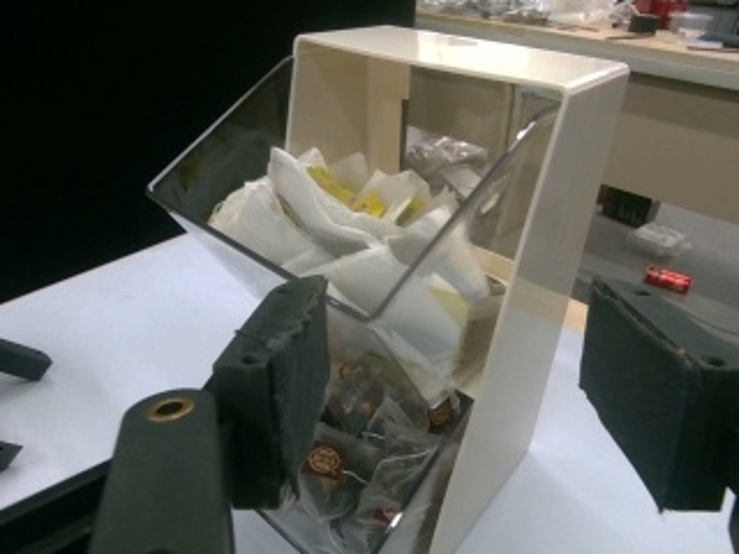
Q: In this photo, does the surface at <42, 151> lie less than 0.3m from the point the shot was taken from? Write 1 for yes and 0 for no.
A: 0
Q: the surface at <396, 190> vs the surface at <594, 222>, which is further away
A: The surface at <594, 222>
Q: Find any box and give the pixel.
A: <523, 243>
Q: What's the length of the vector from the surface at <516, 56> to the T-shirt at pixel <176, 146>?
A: Can't see any T-shirt
